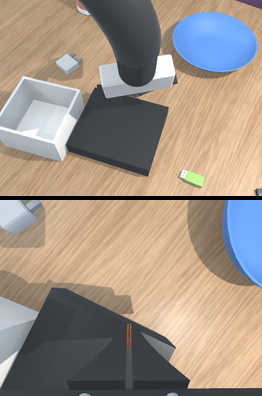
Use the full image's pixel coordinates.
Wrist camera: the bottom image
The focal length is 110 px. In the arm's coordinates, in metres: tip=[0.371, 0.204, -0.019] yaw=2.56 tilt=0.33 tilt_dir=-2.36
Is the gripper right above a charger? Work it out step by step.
Charger: at (17, 214)
Spot straight below the gripper: (127, 317)
Gap right in the image ≈ -0.115 m
Gap up in the image ≈ 0.113 m
Image right, in the arm's axes = (cos(yaw), sin(yaw)) = (cos(2.56), sin(2.56)) = (-0.836, 0.549)
Image up, in the arm's axes = (-sin(yaw), cos(yaw)) = (-0.549, -0.836)
Move = gap right × image right + gap up × image up = -0.115 × (-0.836, 0.549) + 0.113 × (-0.549, -0.836) = (0.034, -0.158) m
Target = tip + move = (0.371, 0.204) + (0.034, -0.158) = (0.405, 0.046) m
Length of the move = √(0.034² + (-0.158)²) = 0.162 m
Lined up (within 0.02 m)? 0.162 ≥ 0.02, so no
